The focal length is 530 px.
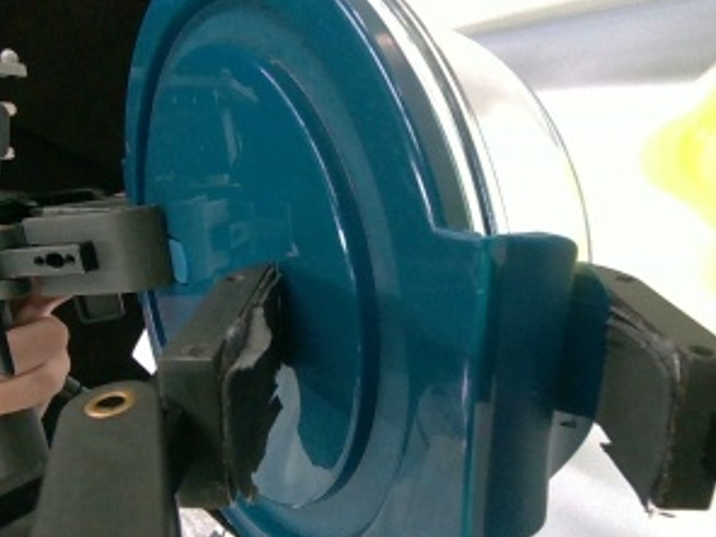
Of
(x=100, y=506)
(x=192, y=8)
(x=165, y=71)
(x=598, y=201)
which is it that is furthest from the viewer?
(x=598, y=201)

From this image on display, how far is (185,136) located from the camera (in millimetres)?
149

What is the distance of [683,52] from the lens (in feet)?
0.711

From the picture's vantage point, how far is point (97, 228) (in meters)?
0.150

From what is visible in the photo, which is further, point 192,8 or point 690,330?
point 192,8

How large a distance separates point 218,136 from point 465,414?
3.46 inches

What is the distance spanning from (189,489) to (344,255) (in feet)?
0.129

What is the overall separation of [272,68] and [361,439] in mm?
66

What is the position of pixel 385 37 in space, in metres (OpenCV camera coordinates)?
(0.004, -0.032, 0.073)

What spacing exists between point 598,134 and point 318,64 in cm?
19.0

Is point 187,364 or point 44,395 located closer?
point 187,364

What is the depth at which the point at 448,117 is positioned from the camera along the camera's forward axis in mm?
74

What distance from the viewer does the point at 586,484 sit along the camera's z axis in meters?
0.182

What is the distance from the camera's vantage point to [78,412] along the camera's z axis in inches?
2.52

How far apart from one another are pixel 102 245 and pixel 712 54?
238 mm

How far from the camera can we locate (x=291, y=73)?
8.9 cm

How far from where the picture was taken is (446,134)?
7.2 cm

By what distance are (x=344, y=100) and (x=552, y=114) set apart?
20.6cm

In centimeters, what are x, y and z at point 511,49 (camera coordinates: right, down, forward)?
(8.5, -12.1, 28.8)

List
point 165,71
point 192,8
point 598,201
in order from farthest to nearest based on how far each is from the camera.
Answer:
point 598,201 → point 165,71 → point 192,8

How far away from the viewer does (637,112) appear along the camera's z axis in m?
0.222

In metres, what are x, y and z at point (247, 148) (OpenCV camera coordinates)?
(-0.022, -0.024, 0.106)

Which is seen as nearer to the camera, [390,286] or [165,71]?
[390,286]
